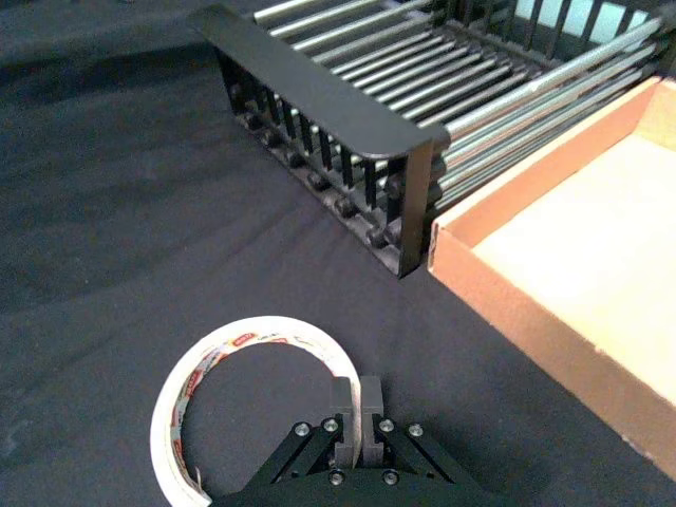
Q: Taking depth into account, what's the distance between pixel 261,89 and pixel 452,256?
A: 18.6 cm
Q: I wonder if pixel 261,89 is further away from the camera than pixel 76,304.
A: yes
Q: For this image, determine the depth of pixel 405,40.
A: 38.9 cm
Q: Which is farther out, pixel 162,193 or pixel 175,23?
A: pixel 175,23
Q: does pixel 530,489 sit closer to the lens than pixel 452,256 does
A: yes
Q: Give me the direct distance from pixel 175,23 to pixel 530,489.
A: 59.0 cm
